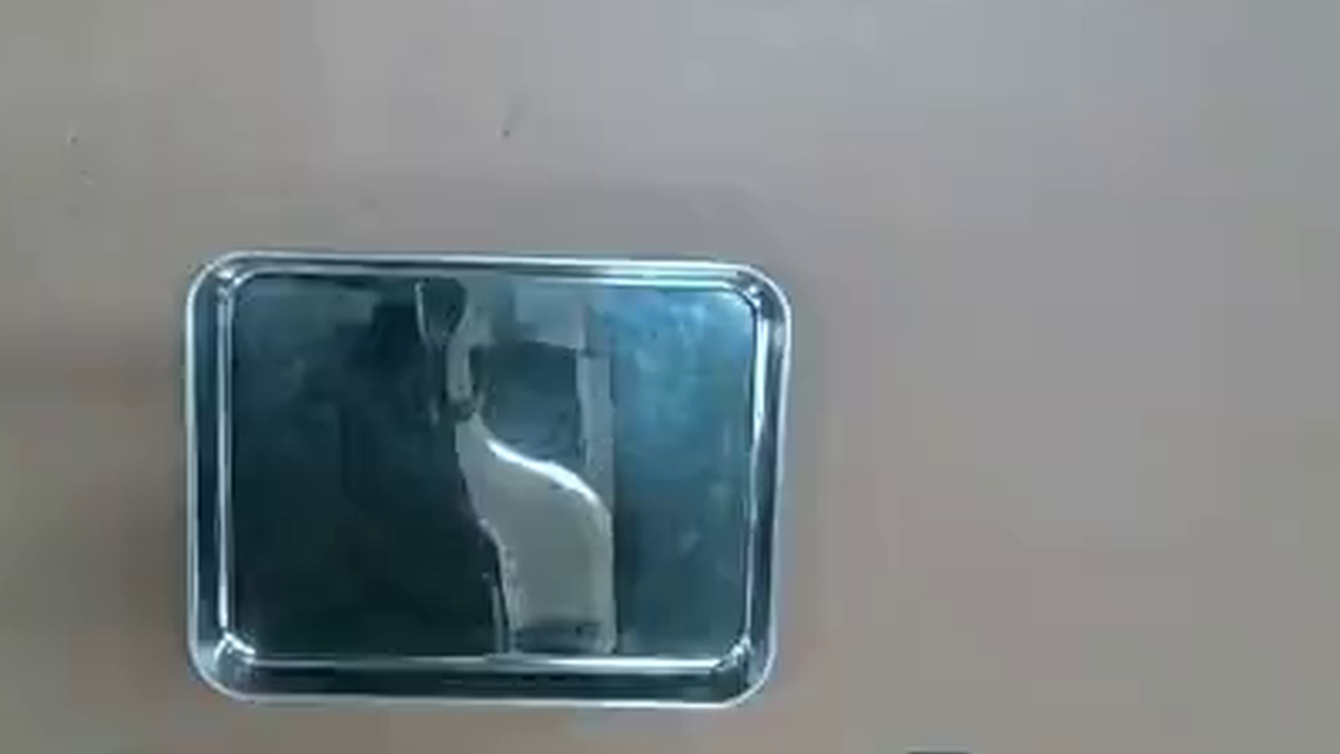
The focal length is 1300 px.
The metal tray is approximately 263 mm in width.
